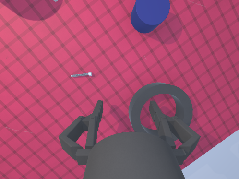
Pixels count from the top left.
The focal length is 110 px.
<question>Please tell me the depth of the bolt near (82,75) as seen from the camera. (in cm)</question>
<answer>Depth: 18.4 centimetres.</answer>
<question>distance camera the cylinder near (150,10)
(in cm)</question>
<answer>14.4 centimetres, roughly.</answer>
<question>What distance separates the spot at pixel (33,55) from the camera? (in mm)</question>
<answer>It's roughly 176 millimetres from the lens.</answer>
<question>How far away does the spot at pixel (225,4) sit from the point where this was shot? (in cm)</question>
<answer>Its depth is about 18.6 centimetres.</answer>
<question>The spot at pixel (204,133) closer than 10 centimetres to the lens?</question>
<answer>no</answer>
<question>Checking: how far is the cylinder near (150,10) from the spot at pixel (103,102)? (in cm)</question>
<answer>It's about 15.5 centimetres.</answer>
